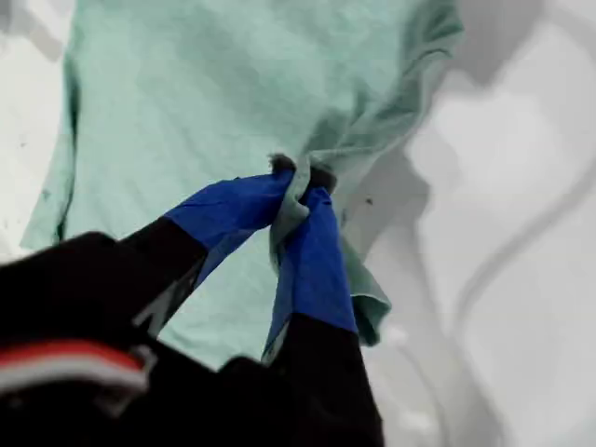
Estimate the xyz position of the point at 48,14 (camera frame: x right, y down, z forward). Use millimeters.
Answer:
(-222, -189, 415)

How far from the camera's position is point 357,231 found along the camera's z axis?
0.29 m

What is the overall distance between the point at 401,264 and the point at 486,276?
0.05 meters

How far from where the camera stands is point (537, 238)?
0.809 feet

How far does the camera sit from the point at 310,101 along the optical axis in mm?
274

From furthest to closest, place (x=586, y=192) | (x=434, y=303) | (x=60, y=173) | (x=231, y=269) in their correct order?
(x=60, y=173)
(x=231, y=269)
(x=434, y=303)
(x=586, y=192)

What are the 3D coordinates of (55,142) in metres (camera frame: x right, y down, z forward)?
(-0.222, -0.075, 0.426)

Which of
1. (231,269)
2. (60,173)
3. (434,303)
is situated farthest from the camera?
(60,173)

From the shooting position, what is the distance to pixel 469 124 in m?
0.26

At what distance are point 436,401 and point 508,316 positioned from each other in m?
0.07

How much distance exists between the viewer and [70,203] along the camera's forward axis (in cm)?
42.3

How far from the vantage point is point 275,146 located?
29.0cm

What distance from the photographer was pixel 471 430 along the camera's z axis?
27.2 cm

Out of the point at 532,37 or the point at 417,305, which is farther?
the point at 417,305

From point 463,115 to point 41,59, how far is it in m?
0.38

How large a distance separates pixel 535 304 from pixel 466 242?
49 millimetres

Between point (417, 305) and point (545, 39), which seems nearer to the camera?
point (545, 39)

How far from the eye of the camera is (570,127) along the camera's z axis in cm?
23.3

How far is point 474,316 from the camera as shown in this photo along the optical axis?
26.7 cm

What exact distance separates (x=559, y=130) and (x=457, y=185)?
0.184 ft

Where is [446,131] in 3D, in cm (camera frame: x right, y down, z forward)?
(8.6, -5.2, 26.2)

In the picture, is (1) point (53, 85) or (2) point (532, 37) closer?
(2) point (532, 37)

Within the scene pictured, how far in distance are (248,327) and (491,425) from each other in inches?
6.51
